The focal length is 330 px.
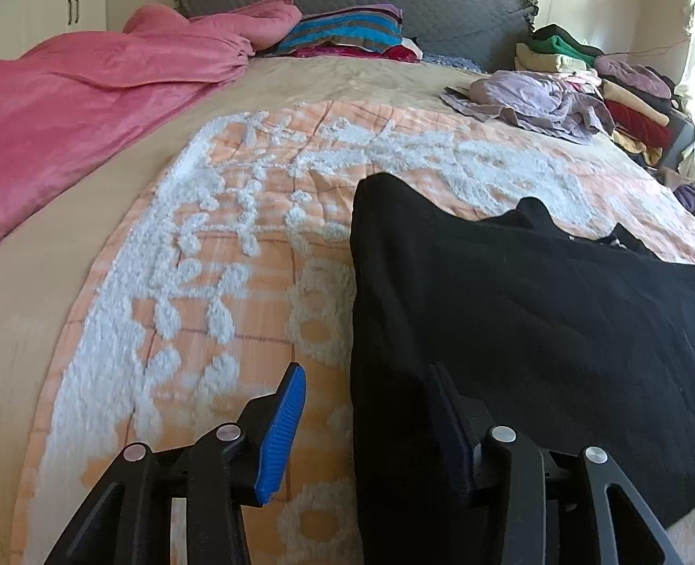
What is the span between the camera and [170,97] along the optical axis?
48.8 cm

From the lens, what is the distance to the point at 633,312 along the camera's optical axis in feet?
0.512

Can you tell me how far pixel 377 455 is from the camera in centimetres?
10.2

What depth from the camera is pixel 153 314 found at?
0.532ft

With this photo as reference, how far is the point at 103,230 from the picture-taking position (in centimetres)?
22.7

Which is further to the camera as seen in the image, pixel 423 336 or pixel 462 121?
pixel 462 121

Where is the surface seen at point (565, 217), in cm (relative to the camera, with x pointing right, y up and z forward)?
(22.6, 7.0, 27.9)

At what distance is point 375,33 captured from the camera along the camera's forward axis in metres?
1.170

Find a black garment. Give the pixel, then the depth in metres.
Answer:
(548, 326), 0.134 metres

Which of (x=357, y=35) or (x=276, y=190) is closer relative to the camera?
(x=276, y=190)

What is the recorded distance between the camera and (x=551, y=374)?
116mm

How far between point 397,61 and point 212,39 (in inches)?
32.43

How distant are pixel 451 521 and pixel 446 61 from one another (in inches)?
71.70

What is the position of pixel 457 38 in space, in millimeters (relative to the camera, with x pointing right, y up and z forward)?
(593, 1379, 1362)

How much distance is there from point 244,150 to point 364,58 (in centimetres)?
123.5

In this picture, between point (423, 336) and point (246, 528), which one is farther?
point (423, 336)

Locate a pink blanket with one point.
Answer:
[48, 132]

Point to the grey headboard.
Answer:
(417, 5)

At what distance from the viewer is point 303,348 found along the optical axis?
155mm

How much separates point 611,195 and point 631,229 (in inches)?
3.66
